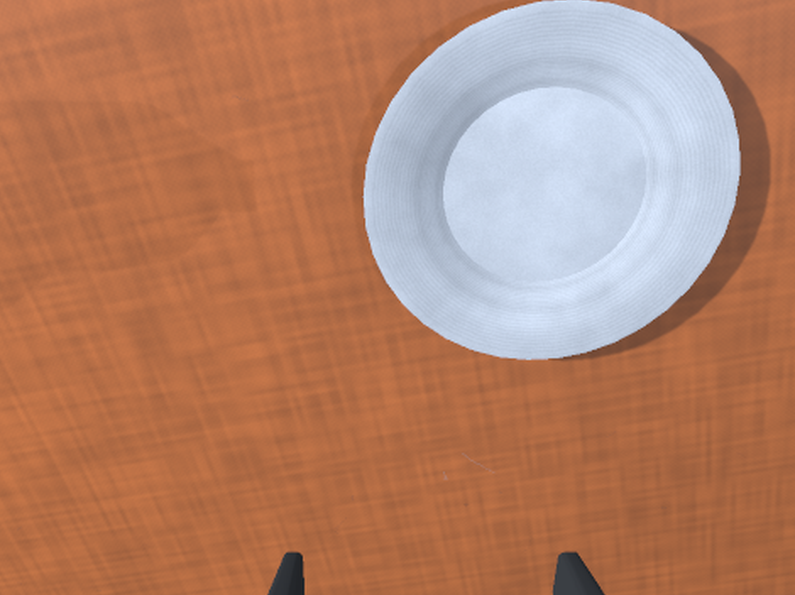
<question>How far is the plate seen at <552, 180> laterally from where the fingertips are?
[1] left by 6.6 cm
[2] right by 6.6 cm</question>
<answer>[2] right by 6.6 cm</answer>
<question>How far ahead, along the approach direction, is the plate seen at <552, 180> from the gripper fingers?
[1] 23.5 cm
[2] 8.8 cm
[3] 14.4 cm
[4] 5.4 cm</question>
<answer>[1] 23.5 cm</answer>
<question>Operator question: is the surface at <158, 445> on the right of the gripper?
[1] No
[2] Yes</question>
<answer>[1] No</answer>
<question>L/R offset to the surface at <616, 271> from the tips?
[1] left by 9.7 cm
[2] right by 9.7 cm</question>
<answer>[2] right by 9.7 cm</answer>
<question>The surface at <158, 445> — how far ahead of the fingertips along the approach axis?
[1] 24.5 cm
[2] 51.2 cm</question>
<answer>[1] 24.5 cm</answer>
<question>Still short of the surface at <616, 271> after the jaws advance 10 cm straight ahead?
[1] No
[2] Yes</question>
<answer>[2] Yes</answer>
